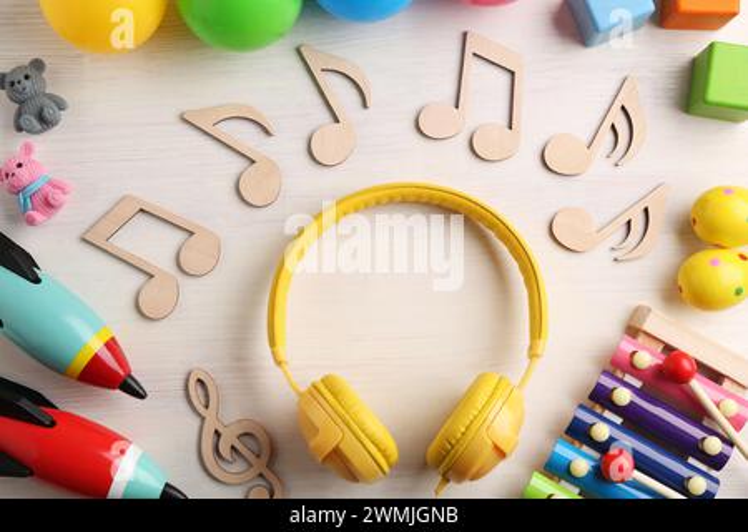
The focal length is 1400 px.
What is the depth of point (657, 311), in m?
0.871
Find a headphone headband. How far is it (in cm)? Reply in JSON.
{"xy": [408, 197], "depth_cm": 85.5}
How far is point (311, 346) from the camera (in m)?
0.862
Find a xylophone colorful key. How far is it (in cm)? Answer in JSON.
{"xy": [642, 454], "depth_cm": 85.3}
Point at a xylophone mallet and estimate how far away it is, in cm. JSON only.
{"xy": [627, 472], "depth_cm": 83.7}
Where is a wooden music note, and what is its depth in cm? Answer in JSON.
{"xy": [160, 280], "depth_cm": 85.8}
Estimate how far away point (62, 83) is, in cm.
87.6
